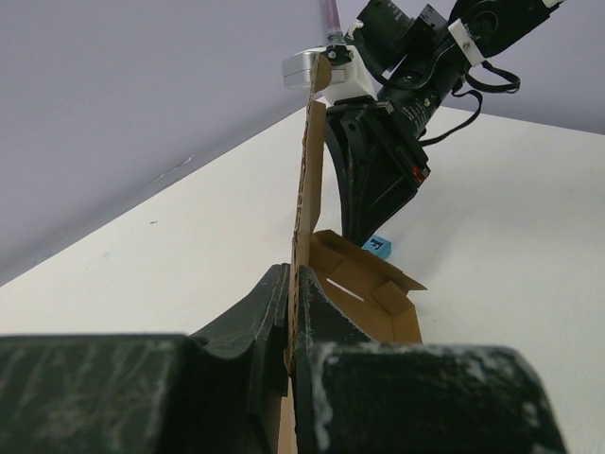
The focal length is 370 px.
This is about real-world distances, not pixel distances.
Between the point at (65, 200) and the point at (479, 54), the distance is 62.3 cm.
Looking at the point at (479, 54) and the point at (65, 200), the camera sits closer to the point at (479, 54).
Between the point at (425, 167) and the point at (154, 236), the one more in the foreground is the point at (425, 167).
The depth of the point at (431, 69) is 33.2 cm.
A straight line from the point at (431, 69) to the point at (425, 167) would be 8.8 cm long.
Comparing the point at (415, 117) with the point at (27, 130), the nearer to the camera is the point at (415, 117).
The Euclidean distance from the point at (415, 117) to the point at (27, 130) measures 54.1 cm.
